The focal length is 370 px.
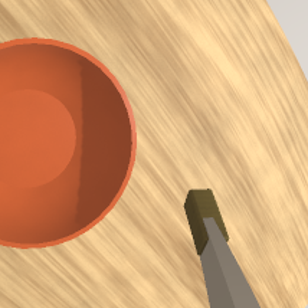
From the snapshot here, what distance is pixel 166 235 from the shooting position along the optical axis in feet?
0.909

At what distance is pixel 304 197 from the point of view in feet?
1.132

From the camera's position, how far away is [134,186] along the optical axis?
257 mm

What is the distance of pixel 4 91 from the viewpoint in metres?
0.201

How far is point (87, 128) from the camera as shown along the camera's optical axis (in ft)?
0.738

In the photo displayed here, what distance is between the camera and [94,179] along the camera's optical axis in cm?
22.4

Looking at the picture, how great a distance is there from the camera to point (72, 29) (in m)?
0.218

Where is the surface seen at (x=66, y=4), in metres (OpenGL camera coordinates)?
(-0.050, 0.093, -0.214)

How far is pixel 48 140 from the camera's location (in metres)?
0.219

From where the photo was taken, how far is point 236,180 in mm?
299
